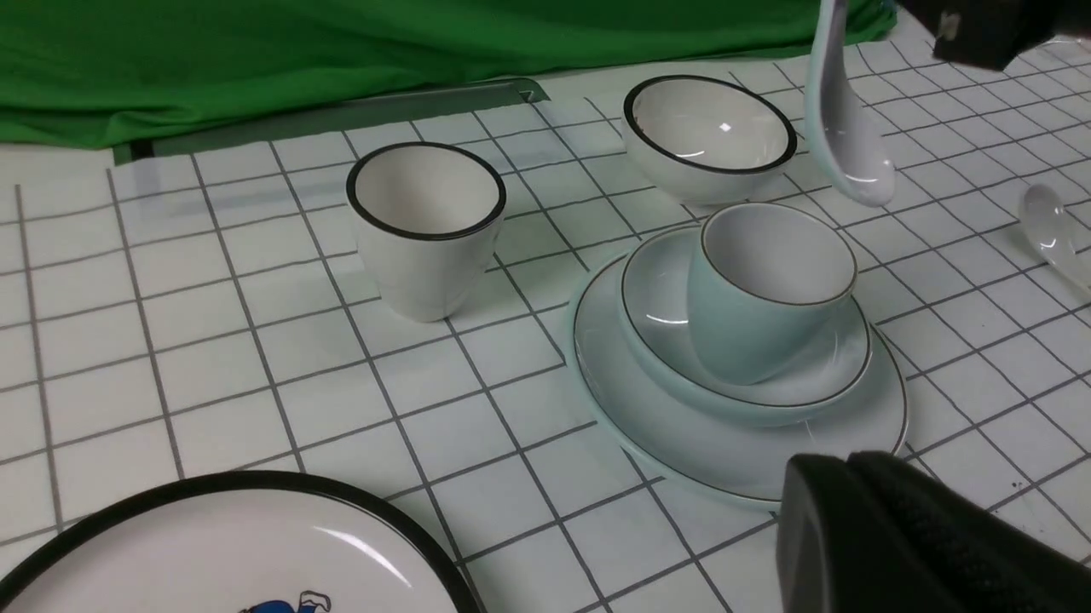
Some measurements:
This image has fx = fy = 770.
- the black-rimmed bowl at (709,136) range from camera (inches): 21.3
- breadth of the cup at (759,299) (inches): 3.6
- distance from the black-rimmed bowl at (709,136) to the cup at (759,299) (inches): 8.8
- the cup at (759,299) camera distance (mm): 353
